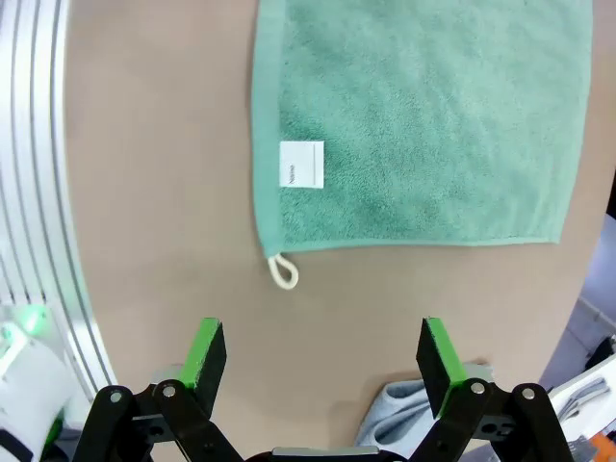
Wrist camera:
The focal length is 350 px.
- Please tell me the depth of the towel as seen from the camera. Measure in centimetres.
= 25
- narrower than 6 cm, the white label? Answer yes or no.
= Yes
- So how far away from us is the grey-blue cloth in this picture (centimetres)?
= 36
